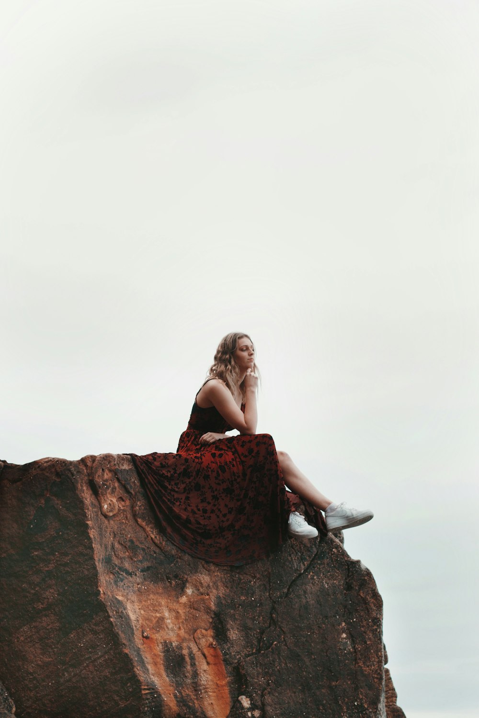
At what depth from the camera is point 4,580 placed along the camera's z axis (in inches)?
239

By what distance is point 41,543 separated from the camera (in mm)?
6121

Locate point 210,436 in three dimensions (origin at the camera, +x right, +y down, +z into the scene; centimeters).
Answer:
(-25, 67, 692)

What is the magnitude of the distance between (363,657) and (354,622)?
275 mm

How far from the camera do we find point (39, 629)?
19.8ft

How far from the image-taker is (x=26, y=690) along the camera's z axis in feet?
19.7

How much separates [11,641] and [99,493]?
1.25 meters

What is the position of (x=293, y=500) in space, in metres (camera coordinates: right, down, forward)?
(0.46, 1.22, 6.94)

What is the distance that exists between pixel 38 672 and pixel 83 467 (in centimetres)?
154

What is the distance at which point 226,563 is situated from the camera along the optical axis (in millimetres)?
6609

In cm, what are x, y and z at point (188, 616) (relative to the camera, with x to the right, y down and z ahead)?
(-41, 205, 642)

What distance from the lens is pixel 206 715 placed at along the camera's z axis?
6250 mm

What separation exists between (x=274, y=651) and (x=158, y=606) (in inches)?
40.1

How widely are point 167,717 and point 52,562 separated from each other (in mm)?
1461

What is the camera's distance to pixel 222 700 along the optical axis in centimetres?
632

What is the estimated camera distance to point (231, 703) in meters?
6.32

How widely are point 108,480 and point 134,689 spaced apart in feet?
5.18

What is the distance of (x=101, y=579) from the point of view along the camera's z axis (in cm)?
609
